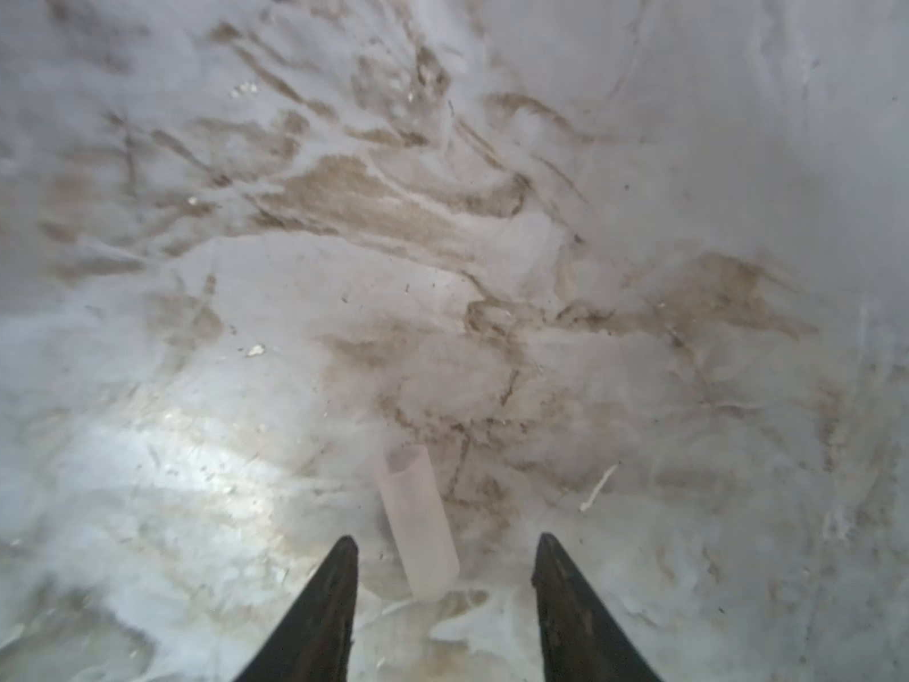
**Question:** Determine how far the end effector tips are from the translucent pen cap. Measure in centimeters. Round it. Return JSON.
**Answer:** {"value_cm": 2}

